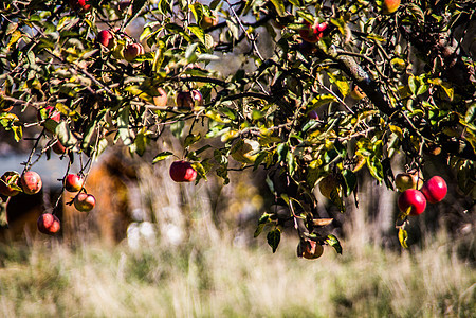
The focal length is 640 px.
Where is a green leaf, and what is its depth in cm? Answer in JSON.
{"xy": [124, 126], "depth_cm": 137.3}
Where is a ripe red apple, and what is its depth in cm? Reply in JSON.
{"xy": [412, 201], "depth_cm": 162.6}
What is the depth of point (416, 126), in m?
1.605
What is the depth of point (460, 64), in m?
1.786
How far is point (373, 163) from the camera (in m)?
1.484
